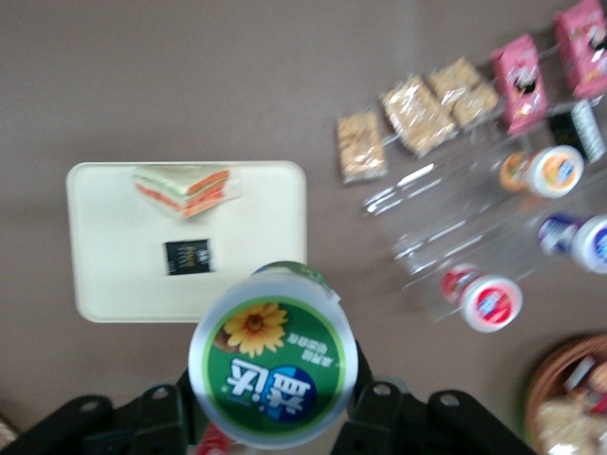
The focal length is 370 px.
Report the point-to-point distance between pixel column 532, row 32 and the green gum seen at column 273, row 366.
68.0 cm
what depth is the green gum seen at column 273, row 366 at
11.6 cm
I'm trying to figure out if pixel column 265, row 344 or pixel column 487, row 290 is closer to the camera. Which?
pixel column 265, row 344
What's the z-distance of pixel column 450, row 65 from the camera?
55.0 cm
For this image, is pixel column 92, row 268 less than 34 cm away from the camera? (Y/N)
N
